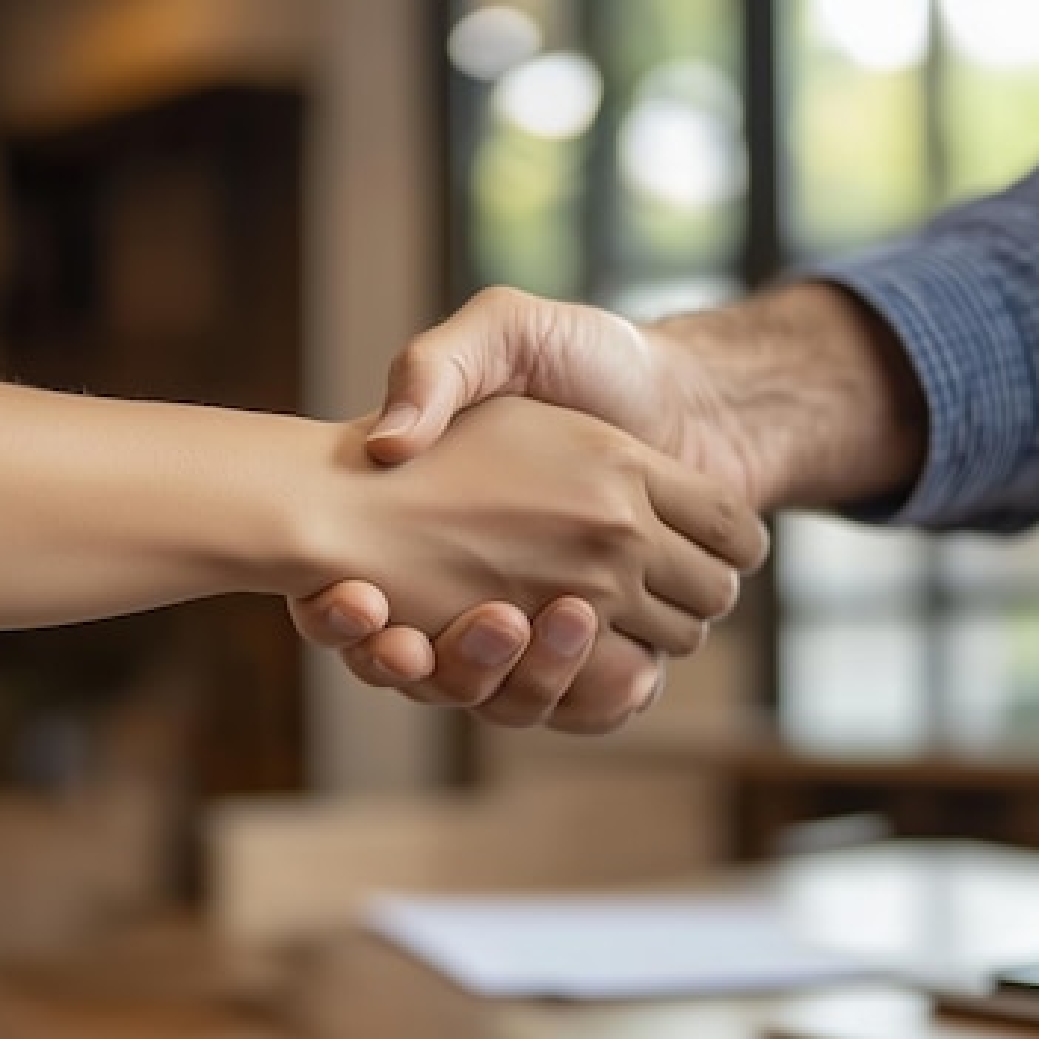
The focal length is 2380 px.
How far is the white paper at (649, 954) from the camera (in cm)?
134.9
